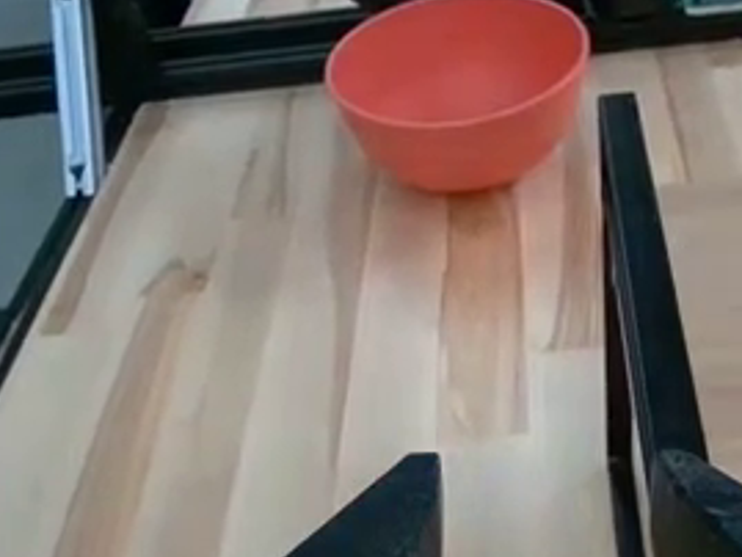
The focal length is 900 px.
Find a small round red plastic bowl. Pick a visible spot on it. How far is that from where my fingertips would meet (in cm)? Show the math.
Where the fingertips would meet: at (568, 505), depth ≈ 10.9 cm
Small round red plastic bowl: at (459, 67), depth ≈ 57.0 cm
Ahead = object depth - fingertip depth = 57.0 - 10.9 = 46.1 cm
Right of the fingertips ≈ -2.4 cm
Down from the fingertips ≈ -19.8 cm
Straight-line distance = √(ahead² + right² + down²) = √(46.1² + (-2.4)² + (-19.8)²) = 50.2 cm
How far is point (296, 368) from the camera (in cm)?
45.5
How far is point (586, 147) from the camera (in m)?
0.557
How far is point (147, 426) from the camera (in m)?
0.440
